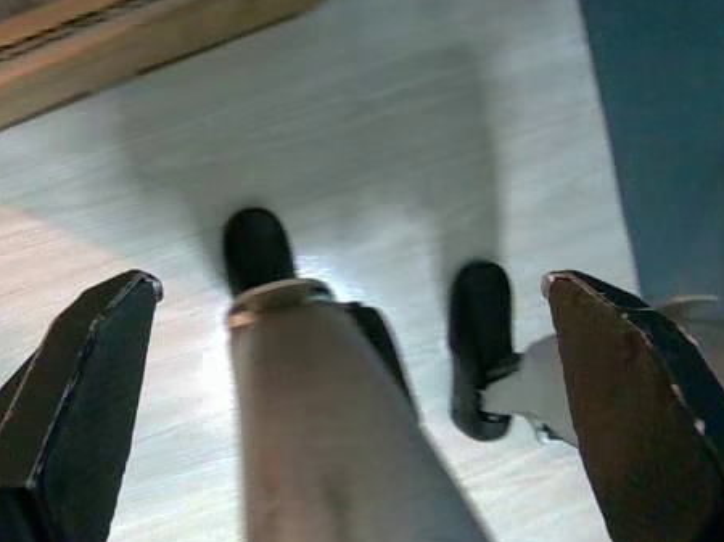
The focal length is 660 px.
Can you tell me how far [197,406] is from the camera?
0.64m

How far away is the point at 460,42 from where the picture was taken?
0.66 m

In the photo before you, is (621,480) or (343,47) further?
(343,47)

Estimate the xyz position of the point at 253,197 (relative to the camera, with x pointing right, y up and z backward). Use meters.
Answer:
(-0.106, 0.073, -0.633)

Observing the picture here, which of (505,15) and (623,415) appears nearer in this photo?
(623,415)

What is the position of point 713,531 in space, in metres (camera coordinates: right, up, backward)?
(0.037, -0.027, -0.074)

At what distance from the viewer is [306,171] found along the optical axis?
635mm

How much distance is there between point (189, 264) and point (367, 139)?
21.4 centimetres

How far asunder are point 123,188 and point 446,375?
14.89 inches

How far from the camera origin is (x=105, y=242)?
601mm

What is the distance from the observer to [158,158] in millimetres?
605

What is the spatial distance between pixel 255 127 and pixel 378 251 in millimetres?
172

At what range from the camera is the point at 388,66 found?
642mm

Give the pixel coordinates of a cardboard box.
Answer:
[98, 37]

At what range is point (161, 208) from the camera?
60.9cm

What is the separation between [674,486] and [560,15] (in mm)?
683

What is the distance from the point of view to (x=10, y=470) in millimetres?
67
